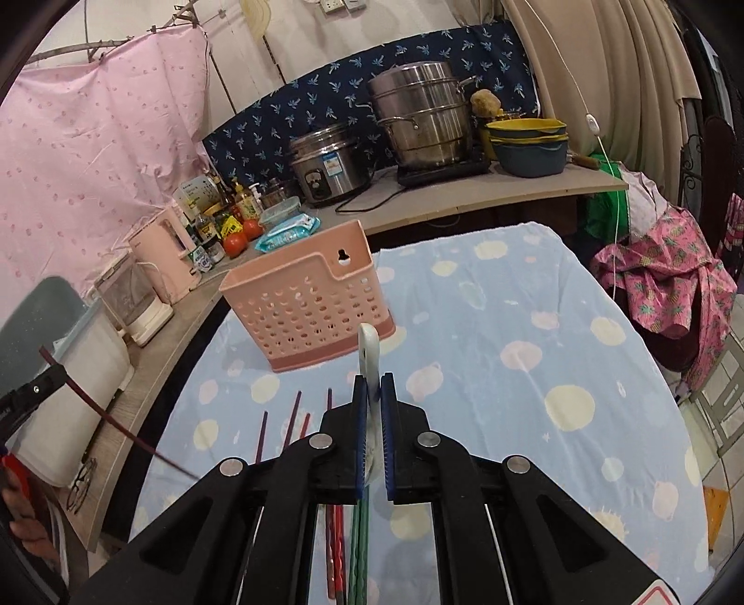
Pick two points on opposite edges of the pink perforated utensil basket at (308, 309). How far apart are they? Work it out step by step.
True size ≈ 16.0 cm
Opposite edges: (286, 246), (331, 358)
Size in pixels = √((331 - 286)² + (358 - 246)²) = 121 px
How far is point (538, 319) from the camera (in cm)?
31.4
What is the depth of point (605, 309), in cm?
28.2
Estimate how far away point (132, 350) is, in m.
0.560
